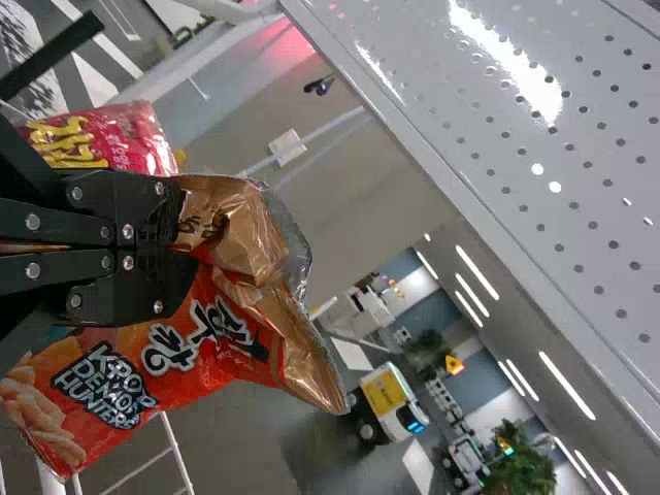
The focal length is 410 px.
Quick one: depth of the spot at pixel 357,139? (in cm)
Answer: 147.0 cm.
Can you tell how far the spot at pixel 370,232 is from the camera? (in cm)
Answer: 167.7 cm.
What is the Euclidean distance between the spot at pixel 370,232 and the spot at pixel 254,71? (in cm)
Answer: 86.5 cm.
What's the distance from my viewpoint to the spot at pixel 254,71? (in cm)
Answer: 175.8 cm.
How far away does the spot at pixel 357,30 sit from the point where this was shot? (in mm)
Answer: 335 mm.
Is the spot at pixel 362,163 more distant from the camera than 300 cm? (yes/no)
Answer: No.
